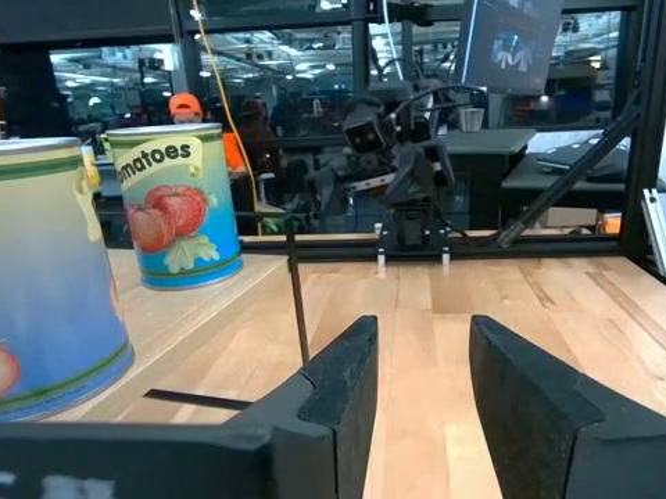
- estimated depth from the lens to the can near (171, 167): 0.26 metres
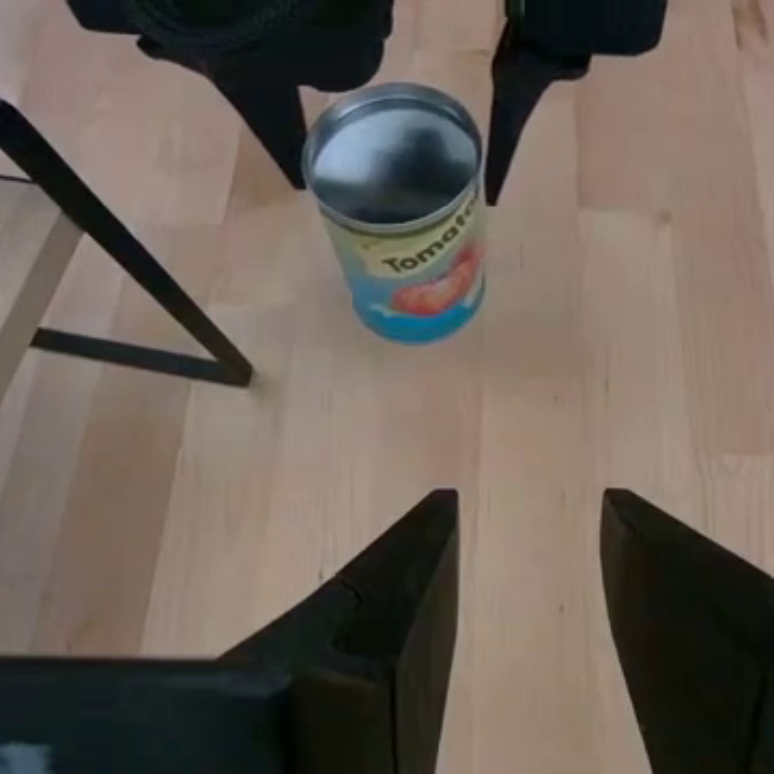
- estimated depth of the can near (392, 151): 0.26 metres
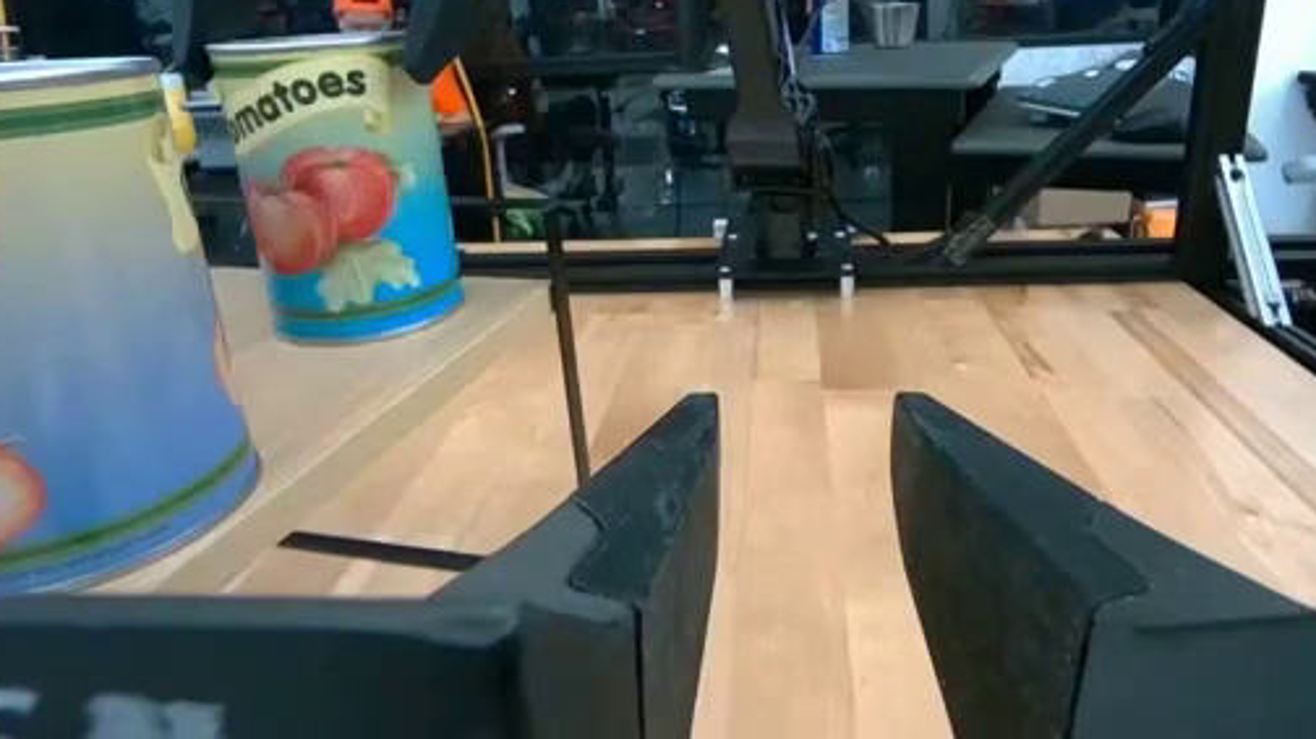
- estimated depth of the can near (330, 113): 0.26 metres
